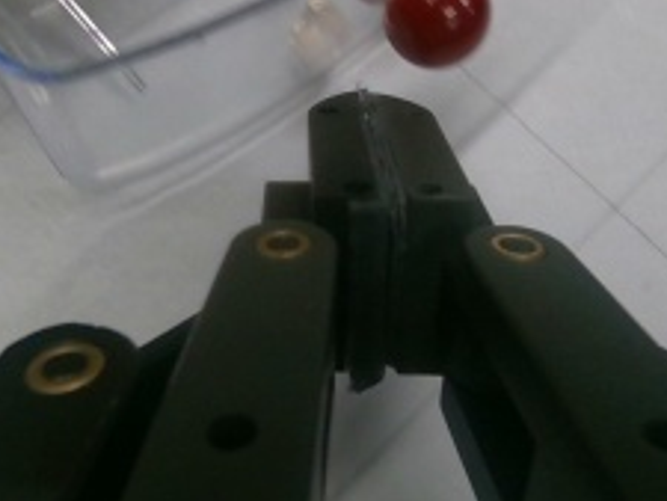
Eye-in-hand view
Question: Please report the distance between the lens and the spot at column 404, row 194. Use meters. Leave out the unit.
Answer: 0.086

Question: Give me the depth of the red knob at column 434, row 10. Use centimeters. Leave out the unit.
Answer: 9.8

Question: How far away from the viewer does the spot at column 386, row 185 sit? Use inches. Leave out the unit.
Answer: 3.5

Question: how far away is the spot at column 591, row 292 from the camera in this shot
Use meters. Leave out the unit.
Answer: 0.071

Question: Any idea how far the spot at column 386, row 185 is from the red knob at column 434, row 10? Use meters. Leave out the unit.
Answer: 0.031

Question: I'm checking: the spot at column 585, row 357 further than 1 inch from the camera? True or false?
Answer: true

